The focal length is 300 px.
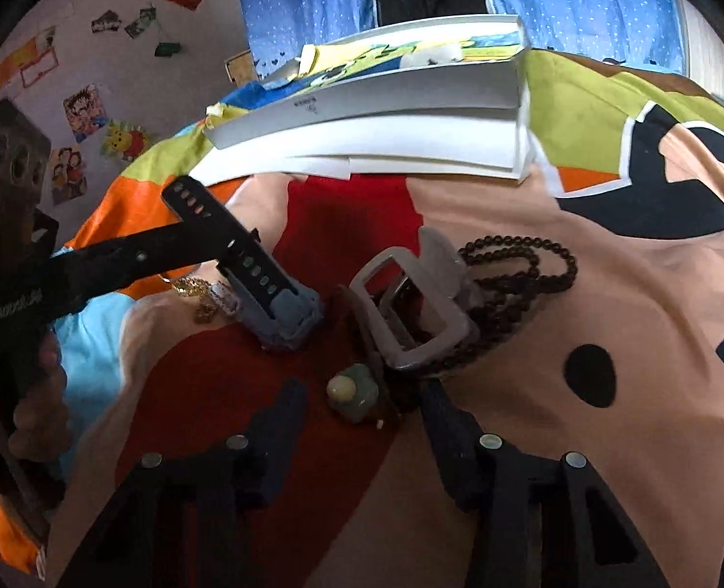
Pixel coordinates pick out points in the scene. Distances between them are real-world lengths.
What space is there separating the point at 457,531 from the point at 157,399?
5.40 inches

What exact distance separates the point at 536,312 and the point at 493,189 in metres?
0.097

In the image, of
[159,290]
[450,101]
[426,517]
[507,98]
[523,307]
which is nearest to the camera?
[426,517]

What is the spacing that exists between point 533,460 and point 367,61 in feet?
1.385

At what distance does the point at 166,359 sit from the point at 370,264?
11.7 centimetres

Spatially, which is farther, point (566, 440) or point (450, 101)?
point (450, 101)

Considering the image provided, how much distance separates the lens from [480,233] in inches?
6.26

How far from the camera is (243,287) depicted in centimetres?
12.8

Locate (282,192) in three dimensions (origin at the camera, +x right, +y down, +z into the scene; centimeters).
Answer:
(-6.2, -8.0, 22.1)

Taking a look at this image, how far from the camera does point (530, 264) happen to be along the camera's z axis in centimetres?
12.0

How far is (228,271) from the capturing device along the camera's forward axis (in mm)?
122

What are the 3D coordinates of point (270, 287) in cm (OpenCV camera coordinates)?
(-4.2, -0.3, 13.4)

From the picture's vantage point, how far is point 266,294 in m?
0.133

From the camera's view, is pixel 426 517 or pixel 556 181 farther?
pixel 556 181

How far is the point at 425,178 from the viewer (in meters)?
0.190

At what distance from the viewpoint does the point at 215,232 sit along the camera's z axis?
11.3 centimetres

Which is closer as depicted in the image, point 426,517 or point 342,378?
point 426,517

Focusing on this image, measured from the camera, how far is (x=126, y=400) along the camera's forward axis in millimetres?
119

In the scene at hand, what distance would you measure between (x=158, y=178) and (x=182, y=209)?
420 mm

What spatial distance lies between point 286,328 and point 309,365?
2.2cm

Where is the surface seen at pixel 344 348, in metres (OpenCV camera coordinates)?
(-0.008, 0.027, 0.147)

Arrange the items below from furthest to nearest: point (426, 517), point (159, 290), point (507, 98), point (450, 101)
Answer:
point (159, 290) > point (450, 101) > point (507, 98) > point (426, 517)

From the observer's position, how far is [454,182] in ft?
0.595
